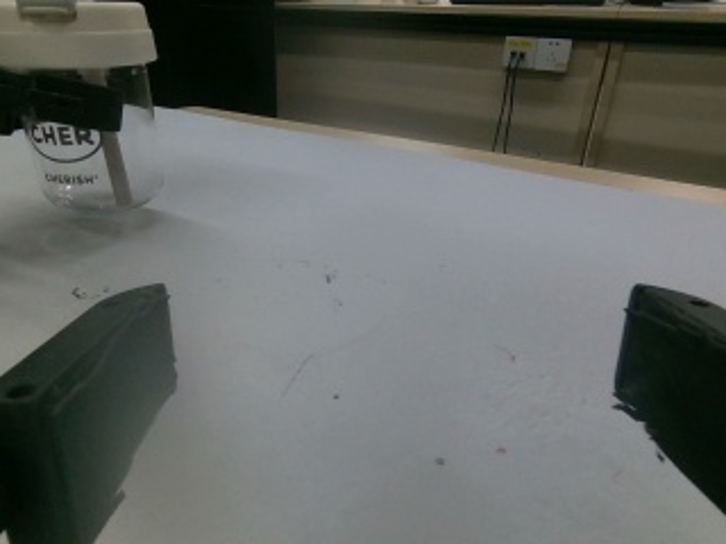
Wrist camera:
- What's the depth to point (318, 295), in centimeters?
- Approx. 25.0 centimetres.
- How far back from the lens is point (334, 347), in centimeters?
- Approx. 21.6 centimetres.
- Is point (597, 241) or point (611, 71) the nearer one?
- Point (597, 241).
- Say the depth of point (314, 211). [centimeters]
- Approx. 33.9 centimetres.
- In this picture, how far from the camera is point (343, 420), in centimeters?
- Approx. 18.1 centimetres.
